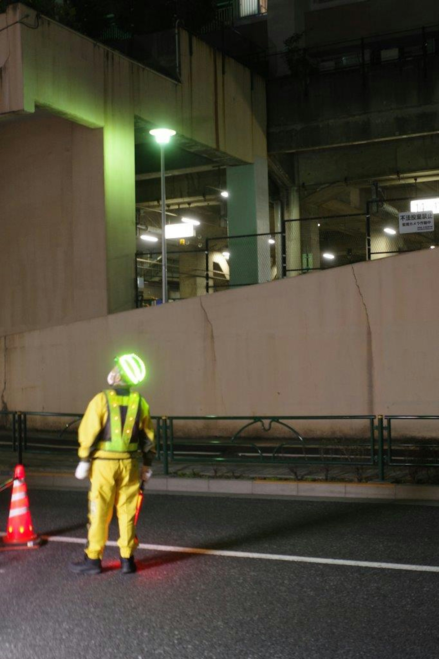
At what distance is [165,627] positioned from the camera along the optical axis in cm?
565

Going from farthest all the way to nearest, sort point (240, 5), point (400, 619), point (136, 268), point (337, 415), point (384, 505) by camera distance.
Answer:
point (240, 5)
point (136, 268)
point (337, 415)
point (384, 505)
point (400, 619)

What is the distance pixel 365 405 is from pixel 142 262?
2113cm

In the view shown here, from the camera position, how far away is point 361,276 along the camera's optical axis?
54.8ft

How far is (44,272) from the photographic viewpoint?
20.8 metres

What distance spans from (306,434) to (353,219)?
18.7m

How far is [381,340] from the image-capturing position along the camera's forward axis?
16.4m

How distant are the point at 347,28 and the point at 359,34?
1.76 feet

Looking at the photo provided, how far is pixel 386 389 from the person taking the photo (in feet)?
53.7

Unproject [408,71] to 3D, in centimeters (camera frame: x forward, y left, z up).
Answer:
(2339, -549, 751)

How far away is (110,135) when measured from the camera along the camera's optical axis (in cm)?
1972

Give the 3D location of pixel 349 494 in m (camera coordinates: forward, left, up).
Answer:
(10.77, -1.75, -2.21)

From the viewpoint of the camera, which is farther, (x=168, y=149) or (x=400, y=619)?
(x=168, y=149)

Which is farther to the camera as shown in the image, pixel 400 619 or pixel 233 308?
pixel 233 308

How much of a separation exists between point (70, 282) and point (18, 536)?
12.7 meters

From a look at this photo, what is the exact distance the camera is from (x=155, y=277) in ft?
135

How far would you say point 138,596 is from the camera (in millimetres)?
6379

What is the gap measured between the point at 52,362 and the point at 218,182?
1181cm

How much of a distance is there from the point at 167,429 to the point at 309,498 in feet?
9.57

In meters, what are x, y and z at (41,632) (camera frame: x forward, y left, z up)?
(5.55, 1.23, -2.09)

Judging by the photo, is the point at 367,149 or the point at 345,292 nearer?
the point at 345,292

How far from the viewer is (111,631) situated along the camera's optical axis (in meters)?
5.57

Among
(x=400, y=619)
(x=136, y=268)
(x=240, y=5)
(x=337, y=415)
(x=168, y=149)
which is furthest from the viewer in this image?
(x=240, y=5)
